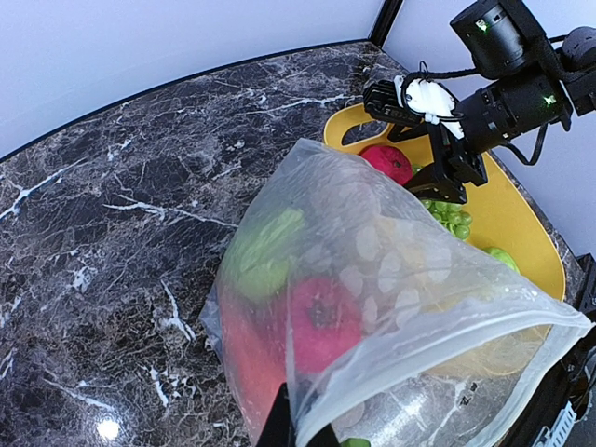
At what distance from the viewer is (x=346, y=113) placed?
1.054 feet

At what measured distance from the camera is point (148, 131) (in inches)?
15.89

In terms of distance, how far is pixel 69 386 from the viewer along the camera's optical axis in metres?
0.24

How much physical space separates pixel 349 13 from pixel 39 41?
600 mm

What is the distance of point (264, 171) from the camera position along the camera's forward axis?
15.97 inches

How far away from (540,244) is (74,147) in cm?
62.3

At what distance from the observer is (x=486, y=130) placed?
249 millimetres

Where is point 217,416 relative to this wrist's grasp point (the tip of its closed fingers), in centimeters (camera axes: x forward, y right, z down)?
(16.8, -7.1, 12.7)

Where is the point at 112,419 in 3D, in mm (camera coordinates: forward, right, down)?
(234, -171, 187)

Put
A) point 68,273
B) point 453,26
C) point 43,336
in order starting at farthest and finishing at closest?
point 68,273 > point 43,336 > point 453,26

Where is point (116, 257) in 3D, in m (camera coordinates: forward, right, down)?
(0.314, -0.189, 0.036)

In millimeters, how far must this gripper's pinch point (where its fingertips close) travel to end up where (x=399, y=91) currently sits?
246

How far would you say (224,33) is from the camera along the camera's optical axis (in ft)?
1.55

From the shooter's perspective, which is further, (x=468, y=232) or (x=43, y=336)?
(x=468, y=232)

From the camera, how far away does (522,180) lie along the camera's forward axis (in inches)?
22.44

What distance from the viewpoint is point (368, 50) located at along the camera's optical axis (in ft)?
2.07

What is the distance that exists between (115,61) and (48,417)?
18.56 inches

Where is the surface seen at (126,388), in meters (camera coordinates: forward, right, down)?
(0.253, -0.158, 0.158)

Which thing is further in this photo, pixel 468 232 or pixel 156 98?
pixel 156 98

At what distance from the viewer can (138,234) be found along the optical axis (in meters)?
0.33

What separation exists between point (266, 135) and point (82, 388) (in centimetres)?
38.9

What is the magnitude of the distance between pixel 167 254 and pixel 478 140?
338 mm

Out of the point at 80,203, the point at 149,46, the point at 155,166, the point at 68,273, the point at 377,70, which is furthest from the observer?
the point at 377,70

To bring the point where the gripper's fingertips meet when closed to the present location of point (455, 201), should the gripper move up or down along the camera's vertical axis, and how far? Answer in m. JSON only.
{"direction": "up", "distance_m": 0.078}

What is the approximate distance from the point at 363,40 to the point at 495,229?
56.6 centimetres

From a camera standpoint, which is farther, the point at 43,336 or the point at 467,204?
the point at 467,204

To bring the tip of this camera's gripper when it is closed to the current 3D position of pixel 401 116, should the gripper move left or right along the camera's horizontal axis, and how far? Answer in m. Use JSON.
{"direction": "right", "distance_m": 0.095}
